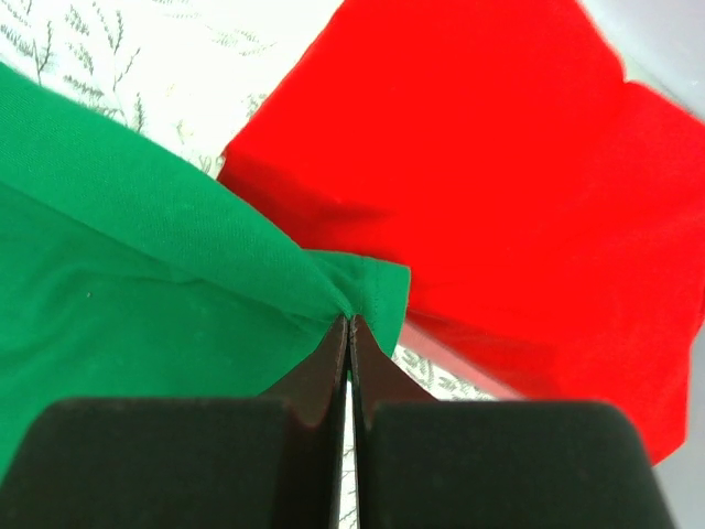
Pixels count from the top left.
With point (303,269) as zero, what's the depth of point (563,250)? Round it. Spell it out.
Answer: Six centimetres.
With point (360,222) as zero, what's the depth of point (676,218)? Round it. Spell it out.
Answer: Six centimetres.
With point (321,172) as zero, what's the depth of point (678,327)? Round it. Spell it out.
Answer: Six centimetres.
